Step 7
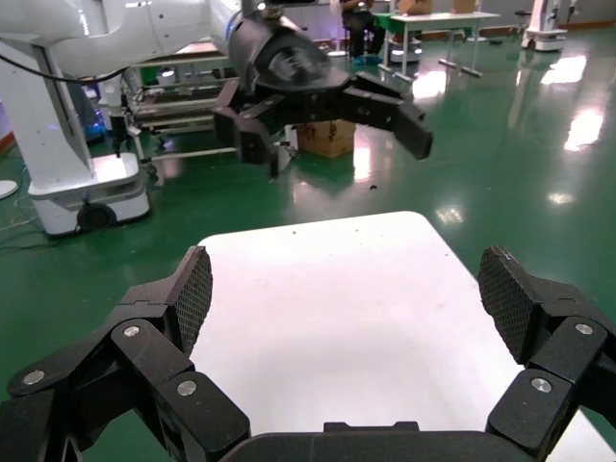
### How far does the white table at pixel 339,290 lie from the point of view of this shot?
About 2.8 ft from the camera.

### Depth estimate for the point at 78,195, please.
7.2 ft, roughly.

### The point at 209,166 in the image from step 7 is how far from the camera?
The point at 209,166 in the image from step 7 sits about 9.7 ft away.

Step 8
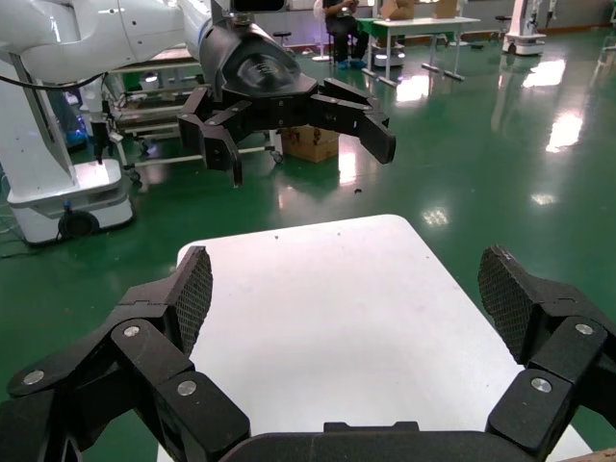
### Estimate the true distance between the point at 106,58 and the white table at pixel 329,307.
roughly 1.8 ft

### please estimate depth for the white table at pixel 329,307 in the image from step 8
Maybe 2.7 ft.

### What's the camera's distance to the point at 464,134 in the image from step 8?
About 11.1 ft from the camera.

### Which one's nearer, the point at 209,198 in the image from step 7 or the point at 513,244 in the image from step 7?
The point at 513,244 in the image from step 7 is in front.

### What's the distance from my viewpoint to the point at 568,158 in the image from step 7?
About 9.4 ft from the camera.

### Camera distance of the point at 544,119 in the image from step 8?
I'd estimate 11.8 ft.

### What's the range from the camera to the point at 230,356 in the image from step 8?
Roughly 2.4 ft.

